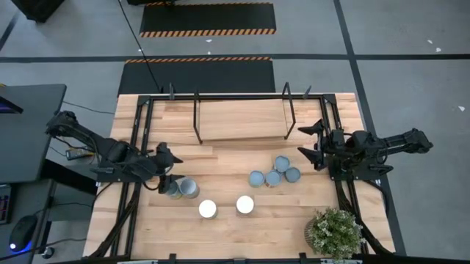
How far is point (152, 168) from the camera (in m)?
0.70
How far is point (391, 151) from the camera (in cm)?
88.2
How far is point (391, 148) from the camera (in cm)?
83.5
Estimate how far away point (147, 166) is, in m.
0.69
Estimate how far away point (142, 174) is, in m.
0.69
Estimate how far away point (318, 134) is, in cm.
82.7
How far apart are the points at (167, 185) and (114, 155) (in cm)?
18.9
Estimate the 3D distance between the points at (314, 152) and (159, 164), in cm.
51.3
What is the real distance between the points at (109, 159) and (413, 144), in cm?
100.3
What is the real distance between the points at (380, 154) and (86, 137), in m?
1.03
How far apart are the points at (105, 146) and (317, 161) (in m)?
0.67
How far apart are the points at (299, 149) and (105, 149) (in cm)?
61.4
